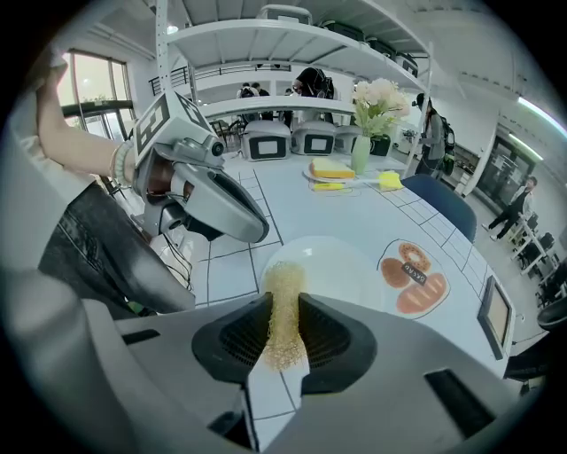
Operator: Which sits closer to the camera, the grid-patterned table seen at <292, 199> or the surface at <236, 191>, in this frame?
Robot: surface at <236, 191>
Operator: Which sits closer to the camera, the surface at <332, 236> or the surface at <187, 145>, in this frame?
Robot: surface at <187, 145>
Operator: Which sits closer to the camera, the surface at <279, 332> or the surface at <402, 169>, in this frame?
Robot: surface at <279, 332>
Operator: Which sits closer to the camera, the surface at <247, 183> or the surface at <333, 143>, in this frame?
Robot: surface at <247, 183>
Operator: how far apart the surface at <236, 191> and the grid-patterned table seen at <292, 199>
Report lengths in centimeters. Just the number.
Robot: 16.7
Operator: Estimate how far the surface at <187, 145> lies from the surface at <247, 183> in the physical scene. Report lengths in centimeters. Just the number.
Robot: 27.8
